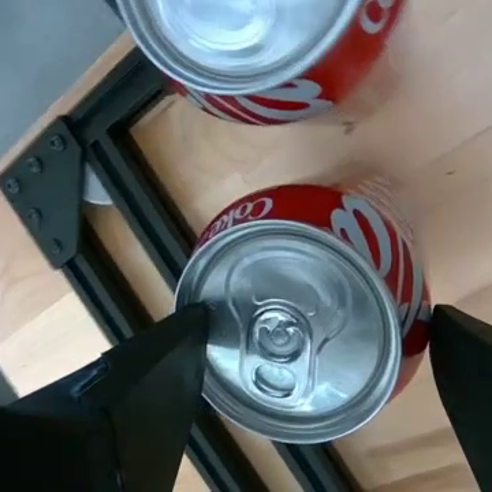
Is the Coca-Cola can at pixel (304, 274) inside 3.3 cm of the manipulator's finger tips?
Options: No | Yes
Yes
